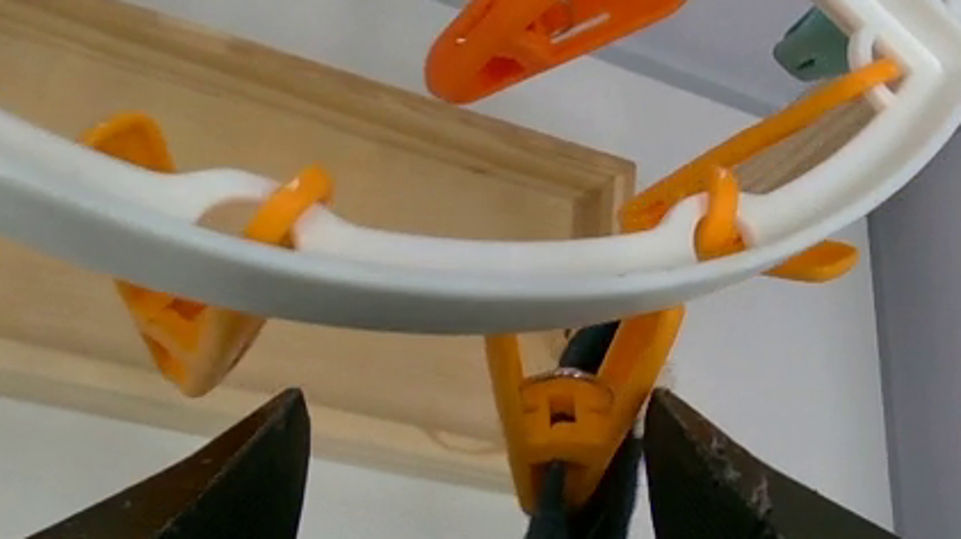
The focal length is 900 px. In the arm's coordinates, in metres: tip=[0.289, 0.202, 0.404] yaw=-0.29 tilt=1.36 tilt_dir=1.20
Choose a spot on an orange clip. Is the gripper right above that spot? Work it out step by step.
Orange clip: pixel (576, 398)
Where the gripper would land: (473, 403)
Error right in the picture ≈ 0.009 m
Error up in the picture ≈ -0.006 m
Picture right, in the arm's axes = (cos(yaw), sin(yaw)) = (cos(-0.29), sin(-0.29)) = (0.958, -0.286)
Picture up, in the arm's axes = (-sin(yaw), cos(yaw)) = (0.286, 0.958)
Move = error right × picture right + error up × picture up = 0.009 × (0.958, -0.286) + (-0.006) × (0.286, 0.958) = (0.007, -0.008) m
Target = tip + move = (0.289, 0.202) + (0.007, -0.008) = (0.296, 0.194) m
Distance to move = √(0.007² + (-0.008)²) = 0.011 m
Lined up (within 0.02 m)? 0.011 < 0.02, so yes
